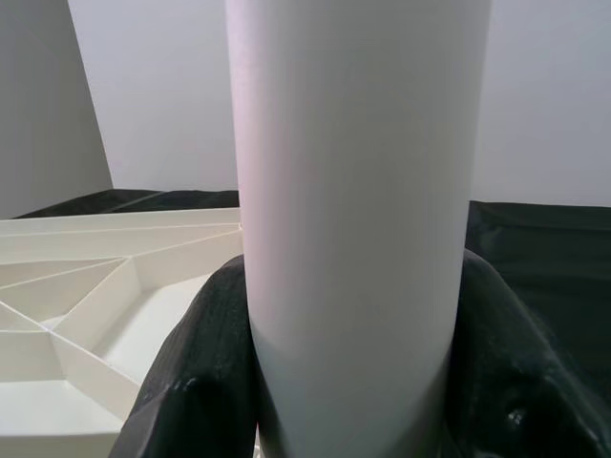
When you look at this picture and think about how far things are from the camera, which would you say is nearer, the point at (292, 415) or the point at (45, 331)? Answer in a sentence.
Of the point at (292, 415) and the point at (45, 331), the shallower in depth is the point at (292, 415).
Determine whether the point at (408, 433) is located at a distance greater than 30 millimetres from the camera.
yep
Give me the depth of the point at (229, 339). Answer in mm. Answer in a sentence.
The point at (229, 339) lies at roughly 59 millimetres from the camera.
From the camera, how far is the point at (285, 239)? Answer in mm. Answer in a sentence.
The distance from the camera to the point at (285, 239) is 56 millimetres.
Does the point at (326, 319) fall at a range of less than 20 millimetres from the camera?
nope
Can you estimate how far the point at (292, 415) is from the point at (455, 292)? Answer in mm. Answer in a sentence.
The point at (292, 415) lies at a distance from the point at (455, 292) of about 33 millimetres.
